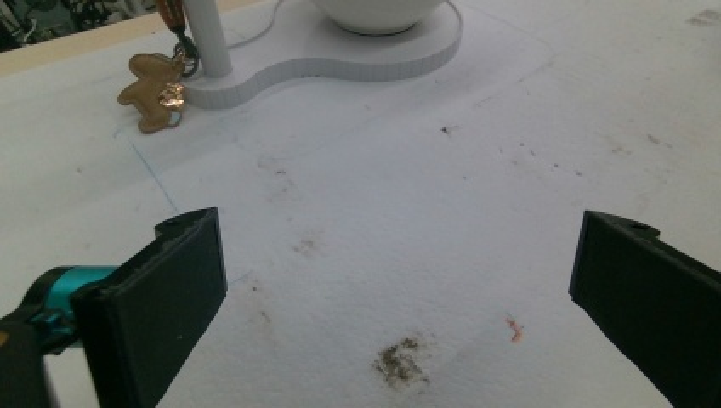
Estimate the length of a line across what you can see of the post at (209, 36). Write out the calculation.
Physical size: about 2.0 cm
Endpoints: (194, 40), (224, 33)
Size in the image = sqrt((224 - 194)^2 + (40 - 33)^2) = 31 px
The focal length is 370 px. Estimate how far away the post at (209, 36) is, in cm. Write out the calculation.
Depth = focal length * physical size / size in the image = 370 * 2.0 / 31 = 23.9 cm
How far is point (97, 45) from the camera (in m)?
0.343
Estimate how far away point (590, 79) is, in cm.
30.0
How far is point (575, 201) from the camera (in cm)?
21.9
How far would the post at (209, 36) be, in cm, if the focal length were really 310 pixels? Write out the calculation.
Depth = focal length * physical size / size in the image = 310 * 2.0 / 31 = 20.0 cm
